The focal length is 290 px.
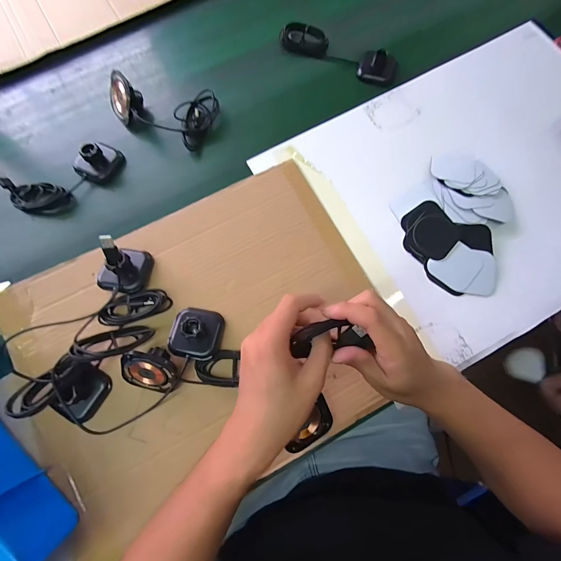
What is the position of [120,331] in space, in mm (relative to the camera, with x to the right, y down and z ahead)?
(-196, 62, 353)

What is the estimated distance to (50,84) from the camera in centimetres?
47.0

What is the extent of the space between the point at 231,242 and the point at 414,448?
1.433ft

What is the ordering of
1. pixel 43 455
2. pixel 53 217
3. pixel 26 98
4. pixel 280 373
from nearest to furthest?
1. pixel 280 373
2. pixel 43 455
3. pixel 53 217
4. pixel 26 98

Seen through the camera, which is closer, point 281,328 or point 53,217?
point 281,328

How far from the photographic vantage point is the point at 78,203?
428mm

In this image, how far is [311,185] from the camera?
15.86 inches

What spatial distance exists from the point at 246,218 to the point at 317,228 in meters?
0.100

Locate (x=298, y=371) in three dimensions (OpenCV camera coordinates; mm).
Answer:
(15, 73, 232)

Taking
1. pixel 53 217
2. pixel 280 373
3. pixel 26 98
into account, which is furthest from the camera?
pixel 26 98

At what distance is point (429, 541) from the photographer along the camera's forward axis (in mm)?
354

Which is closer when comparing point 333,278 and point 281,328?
point 281,328

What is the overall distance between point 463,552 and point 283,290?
0.341m

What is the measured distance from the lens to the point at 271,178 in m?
0.407

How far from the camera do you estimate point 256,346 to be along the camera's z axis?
22.8cm

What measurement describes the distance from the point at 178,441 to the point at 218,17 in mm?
665

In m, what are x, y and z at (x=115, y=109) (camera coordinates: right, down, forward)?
(-0.254, -0.264, 0.445)

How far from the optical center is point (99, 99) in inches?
18.15

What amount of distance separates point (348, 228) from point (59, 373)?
1.254 feet

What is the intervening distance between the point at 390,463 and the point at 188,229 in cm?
46.3

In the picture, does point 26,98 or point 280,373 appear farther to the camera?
point 26,98

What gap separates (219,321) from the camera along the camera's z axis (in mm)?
354

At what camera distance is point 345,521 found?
0.431 metres
